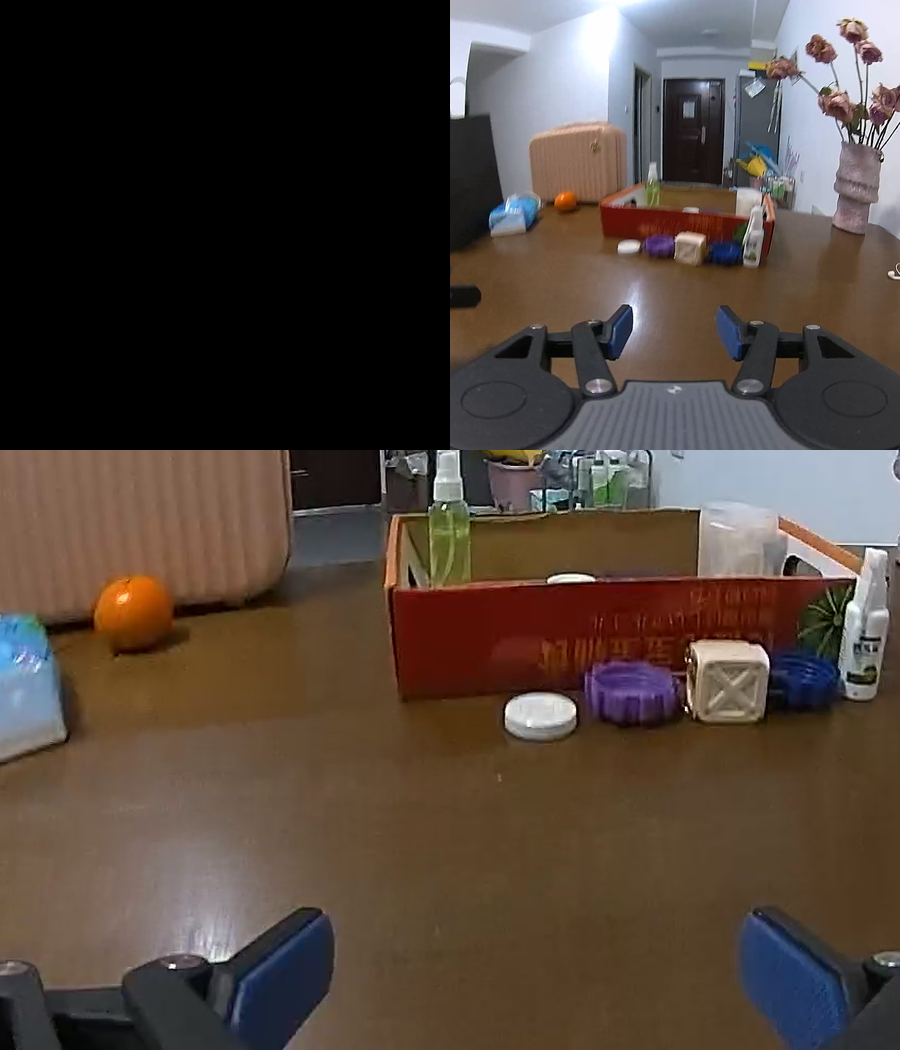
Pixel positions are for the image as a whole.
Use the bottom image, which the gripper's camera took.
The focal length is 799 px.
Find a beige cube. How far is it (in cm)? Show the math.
Pixel: (727, 680)
Edge pixels: (727, 639), (727, 724)
Apparent size = 724 - 639 = 85 px
True size ≈ 4.9 cm
Distance = focal length * true size / apparent size = 799 * 4.9 / 85 = 46.1 cm
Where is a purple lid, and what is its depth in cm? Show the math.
Pixel: (630, 695)
Edge pixels: (585, 693), (680, 693)
Apparent size = 680 - 585 = 95 px
True size ≈ 5.4 cm
Distance = focal length * true size / apparent size = 799 * 5.4 / 95 = 45.4 cm
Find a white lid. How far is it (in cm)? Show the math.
Pixel: (540, 717)
Edge pixels: (503, 717), (578, 717)
Apparent size = 578 - 503 = 75 px
True size ≈ 4.2 cm
Distance = focal length * true size / apparent size = 799 * 4.2 / 75 = 44.7 cm
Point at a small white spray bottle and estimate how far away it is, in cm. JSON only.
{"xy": [865, 631], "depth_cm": 46.2}
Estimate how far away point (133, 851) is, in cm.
33.5
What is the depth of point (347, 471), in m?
4.665
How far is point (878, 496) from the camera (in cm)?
123.6
